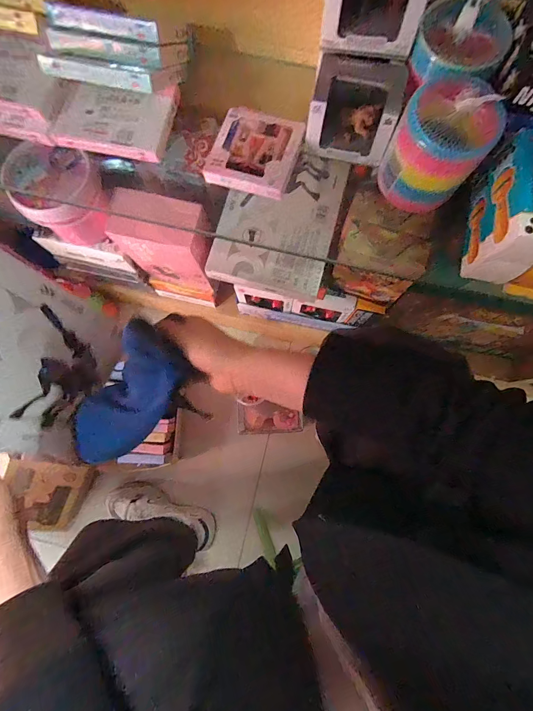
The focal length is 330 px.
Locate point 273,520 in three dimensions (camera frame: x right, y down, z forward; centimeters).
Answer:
(1.5, 37.2, 74.4)

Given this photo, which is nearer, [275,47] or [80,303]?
[80,303]

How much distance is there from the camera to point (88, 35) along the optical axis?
39.4 centimetres

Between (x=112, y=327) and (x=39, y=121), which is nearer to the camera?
(x=39, y=121)

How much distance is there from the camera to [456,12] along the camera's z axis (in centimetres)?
34.2

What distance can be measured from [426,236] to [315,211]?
0.18 meters

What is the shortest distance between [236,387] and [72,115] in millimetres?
425

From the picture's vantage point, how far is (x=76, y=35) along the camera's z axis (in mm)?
394

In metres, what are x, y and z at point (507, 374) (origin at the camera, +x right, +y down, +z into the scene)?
(0.522, 0.042, 0.715)

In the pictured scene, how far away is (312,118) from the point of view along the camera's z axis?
386 mm

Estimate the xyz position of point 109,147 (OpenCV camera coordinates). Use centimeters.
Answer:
(-20.3, -26.9, 42.8)

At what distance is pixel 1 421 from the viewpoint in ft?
1.14

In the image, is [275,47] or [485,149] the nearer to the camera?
[485,149]

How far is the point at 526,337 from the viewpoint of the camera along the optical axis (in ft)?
2.07

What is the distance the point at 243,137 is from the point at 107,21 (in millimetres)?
197

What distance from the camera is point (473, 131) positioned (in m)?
0.34

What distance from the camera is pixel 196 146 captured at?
0.57 meters

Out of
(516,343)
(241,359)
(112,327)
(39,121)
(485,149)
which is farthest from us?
(112,327)

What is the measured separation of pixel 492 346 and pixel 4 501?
0.84 m

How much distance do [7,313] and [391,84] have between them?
0.47 metres

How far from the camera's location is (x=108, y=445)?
14.69 inches

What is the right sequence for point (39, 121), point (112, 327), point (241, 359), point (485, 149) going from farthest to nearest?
point (112, 327) > point (39, 121) > point (485, 149) > point (241, 359)

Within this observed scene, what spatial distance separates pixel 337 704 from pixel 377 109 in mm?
515
